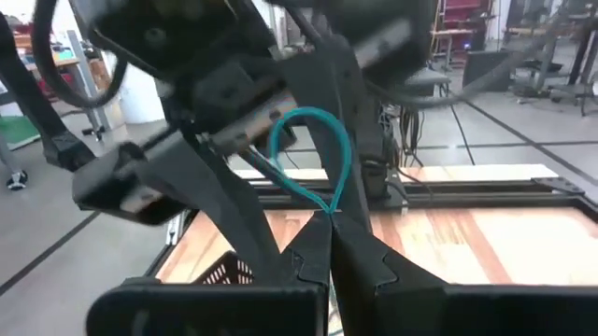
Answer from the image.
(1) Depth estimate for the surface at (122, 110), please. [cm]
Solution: 385.7 cm
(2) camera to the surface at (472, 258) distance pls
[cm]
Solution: 46.0 cm
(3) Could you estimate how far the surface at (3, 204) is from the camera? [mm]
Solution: 2328 mm
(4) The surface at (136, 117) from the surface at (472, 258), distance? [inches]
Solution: 167.8 in
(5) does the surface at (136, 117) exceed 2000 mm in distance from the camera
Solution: yes
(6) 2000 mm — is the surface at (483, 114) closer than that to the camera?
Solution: no
